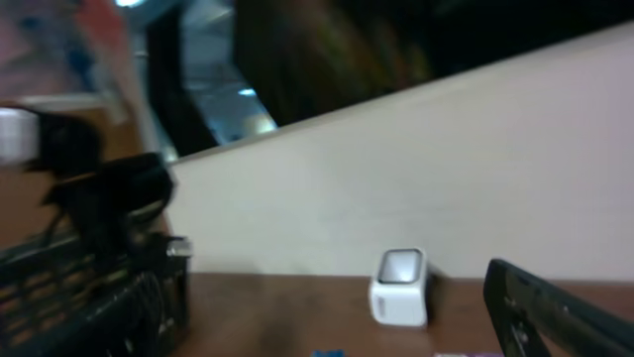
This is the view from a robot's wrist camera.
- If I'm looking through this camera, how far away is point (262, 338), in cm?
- It's 57.9 cm away.
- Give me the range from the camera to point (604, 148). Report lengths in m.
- Around 0.462 m.
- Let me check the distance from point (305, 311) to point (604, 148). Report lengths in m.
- Around 0.561 m.
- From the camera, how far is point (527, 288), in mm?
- 74 mm.
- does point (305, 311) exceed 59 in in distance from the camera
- No.
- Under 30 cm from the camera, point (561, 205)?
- No.
